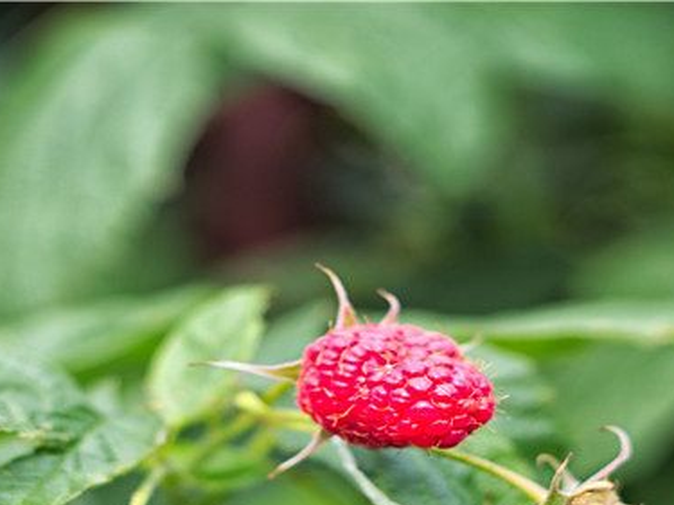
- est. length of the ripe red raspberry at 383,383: 27mm.
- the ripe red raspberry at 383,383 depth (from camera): 178mm.
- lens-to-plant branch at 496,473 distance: 186mm.
